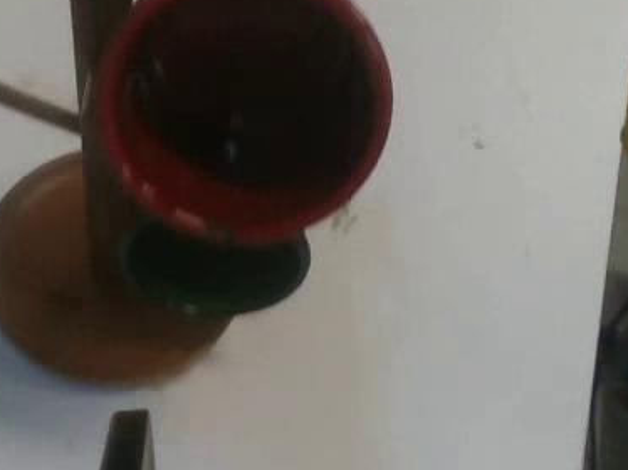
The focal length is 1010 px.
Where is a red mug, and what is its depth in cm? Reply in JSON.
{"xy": [244, 79], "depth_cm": 40.3}
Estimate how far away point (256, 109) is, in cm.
41.2
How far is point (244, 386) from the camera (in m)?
0.561
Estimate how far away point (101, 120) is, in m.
0.349
